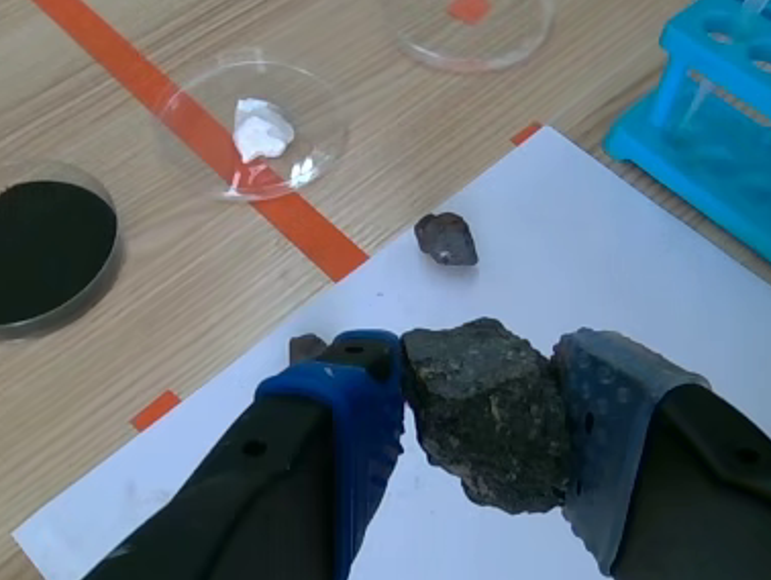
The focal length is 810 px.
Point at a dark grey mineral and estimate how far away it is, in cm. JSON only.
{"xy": [482, 391], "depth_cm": 14.4}
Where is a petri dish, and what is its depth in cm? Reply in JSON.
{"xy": [468, 9], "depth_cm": 43.2}
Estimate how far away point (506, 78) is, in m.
0.41
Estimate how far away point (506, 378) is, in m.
0.14
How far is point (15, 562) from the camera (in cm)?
28.6
